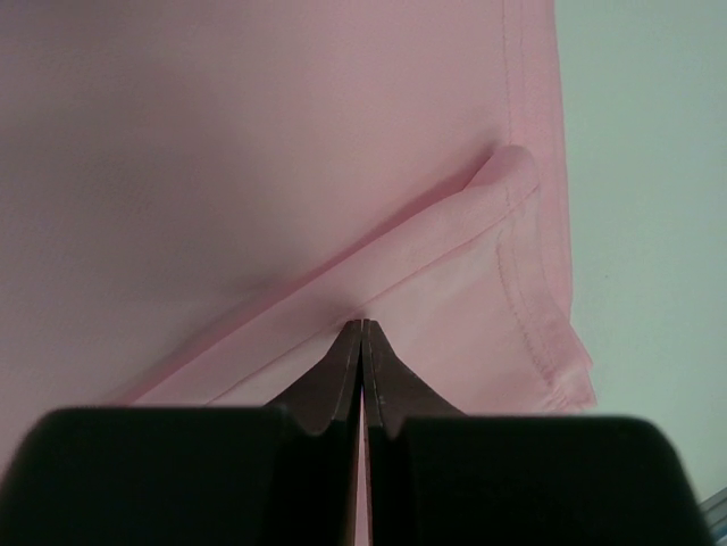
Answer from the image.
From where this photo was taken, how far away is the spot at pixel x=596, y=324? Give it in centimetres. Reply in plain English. The spot at pixel x=596, y=324 is at a depth of 22.6 cm.
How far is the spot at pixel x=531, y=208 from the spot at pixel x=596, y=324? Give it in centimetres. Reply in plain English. Measured in 3D, the distance from the spot at pixel x=531, y=208 to the spot at pixel x=596, y=324 is 9.3 cm.
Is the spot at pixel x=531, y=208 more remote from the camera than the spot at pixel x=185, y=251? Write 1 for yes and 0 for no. 1
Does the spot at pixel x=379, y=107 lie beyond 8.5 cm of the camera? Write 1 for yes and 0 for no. 1
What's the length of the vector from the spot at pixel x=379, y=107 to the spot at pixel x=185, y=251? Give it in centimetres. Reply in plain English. As the crow flies, the spot at pixel x=379, y=107 to the spot at pixel x=185, y=251 is 7.4 cm.
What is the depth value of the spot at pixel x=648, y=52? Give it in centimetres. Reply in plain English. The range from the camera to the spot at pixel x=648, y=52 is 17.7 cm.
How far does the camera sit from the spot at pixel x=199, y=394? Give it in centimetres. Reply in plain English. Seen from the camera, the spot at pixel x=199, y=394 lies at a depth of 14.5 cm.
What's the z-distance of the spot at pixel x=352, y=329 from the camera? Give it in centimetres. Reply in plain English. Looking through the camera, the spot at pixel x=352, y=329 is about 13.4 cm away.
